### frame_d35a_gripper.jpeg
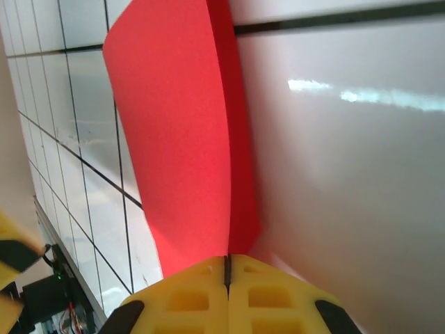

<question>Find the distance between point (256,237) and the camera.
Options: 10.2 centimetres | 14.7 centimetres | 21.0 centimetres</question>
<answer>10.2 centimetres</answer>
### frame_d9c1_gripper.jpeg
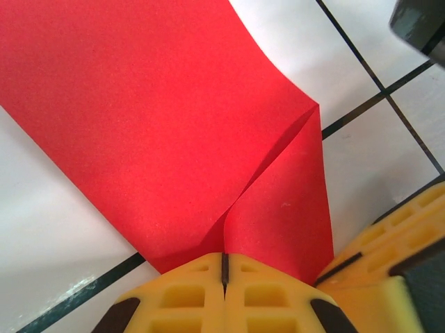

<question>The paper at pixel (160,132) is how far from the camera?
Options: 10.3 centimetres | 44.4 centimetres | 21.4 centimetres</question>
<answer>10.3 centimetres</answer>
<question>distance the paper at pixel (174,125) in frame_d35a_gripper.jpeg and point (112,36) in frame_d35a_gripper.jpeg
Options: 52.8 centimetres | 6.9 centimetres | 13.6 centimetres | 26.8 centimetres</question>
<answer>6.9 centimetres</answer>
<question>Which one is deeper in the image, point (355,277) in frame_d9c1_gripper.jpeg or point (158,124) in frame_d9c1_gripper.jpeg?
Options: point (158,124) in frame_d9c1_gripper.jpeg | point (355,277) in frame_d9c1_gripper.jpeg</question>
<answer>point (158,124) in frame_d9c1_gripper.jpeg</answer>
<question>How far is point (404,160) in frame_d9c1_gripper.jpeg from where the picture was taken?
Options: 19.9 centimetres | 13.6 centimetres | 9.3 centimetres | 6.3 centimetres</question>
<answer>13.6 centimetres</answer>
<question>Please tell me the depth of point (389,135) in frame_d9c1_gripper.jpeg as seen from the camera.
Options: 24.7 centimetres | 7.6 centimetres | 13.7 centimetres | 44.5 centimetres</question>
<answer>13.7 centimetres</answer>
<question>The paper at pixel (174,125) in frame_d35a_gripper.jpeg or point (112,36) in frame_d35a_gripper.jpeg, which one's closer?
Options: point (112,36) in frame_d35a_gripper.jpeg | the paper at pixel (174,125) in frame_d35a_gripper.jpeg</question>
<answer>the paper at pixel (174,125) in frame_d35a_gripper.jpeg</answer>
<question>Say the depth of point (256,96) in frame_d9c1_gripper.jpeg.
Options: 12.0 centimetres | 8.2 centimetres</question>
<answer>12.0 centimetres</answer>
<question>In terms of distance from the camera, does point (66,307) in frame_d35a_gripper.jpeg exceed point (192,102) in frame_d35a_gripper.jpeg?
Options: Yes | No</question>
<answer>Yes</answer>
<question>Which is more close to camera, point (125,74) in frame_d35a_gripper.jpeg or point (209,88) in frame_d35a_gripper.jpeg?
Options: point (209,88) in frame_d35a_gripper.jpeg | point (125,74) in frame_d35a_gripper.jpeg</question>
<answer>point (209,88) in frame_d35a_gripper.jpeg</answer>
